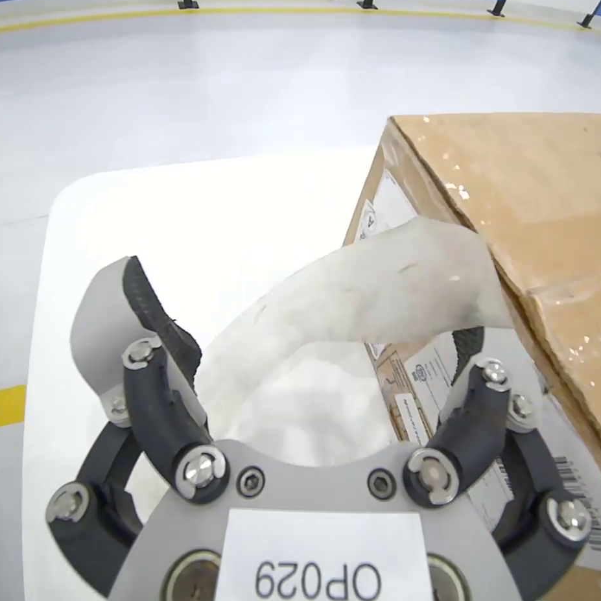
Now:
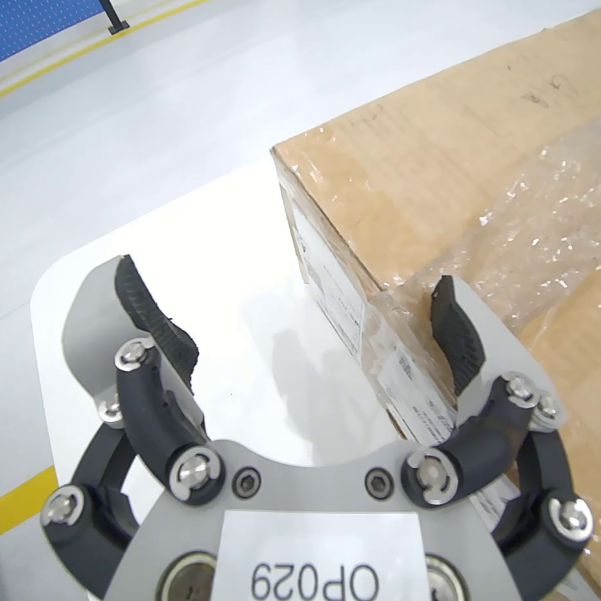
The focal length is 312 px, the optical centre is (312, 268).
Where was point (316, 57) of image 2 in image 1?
[362, 95]
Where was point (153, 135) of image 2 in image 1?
[189, 111]
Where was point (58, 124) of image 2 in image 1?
[99, 69]
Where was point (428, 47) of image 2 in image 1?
hidden
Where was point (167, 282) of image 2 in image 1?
[198, 236]
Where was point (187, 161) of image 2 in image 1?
[215, 145]
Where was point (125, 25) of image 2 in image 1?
[195, 5]
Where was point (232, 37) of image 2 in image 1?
[291, 52]
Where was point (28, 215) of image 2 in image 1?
[40, 143]
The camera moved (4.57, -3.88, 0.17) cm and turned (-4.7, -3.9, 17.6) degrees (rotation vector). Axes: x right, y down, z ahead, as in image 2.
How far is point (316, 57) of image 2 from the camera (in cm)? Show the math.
In image 1: (362, 95)
Lens distortion: small
Corrected for the turn = (362, 95) rotated by (4.7, 3.9, -17.6) degrees = (325, 48)
Shift in x = 325 - 316 = 9 px, too small to triangulate
Depth ≈ 159.5 cm
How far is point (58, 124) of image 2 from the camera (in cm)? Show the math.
In image 1: (99, 69)
Lens distortion: too large to triangulate
Depth ≈ 152.8 cm
